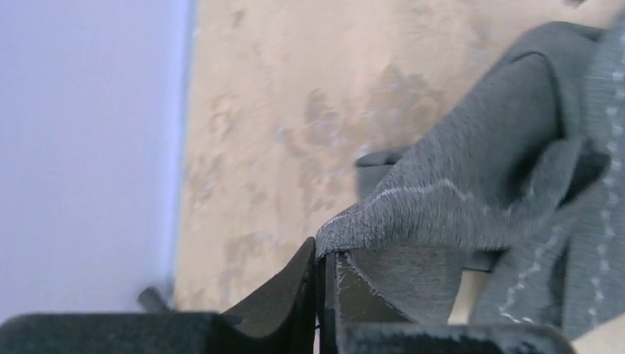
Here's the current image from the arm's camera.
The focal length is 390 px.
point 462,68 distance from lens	33.5 centimetres.
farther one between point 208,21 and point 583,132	Point 208,21.
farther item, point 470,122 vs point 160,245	Point 160,245.
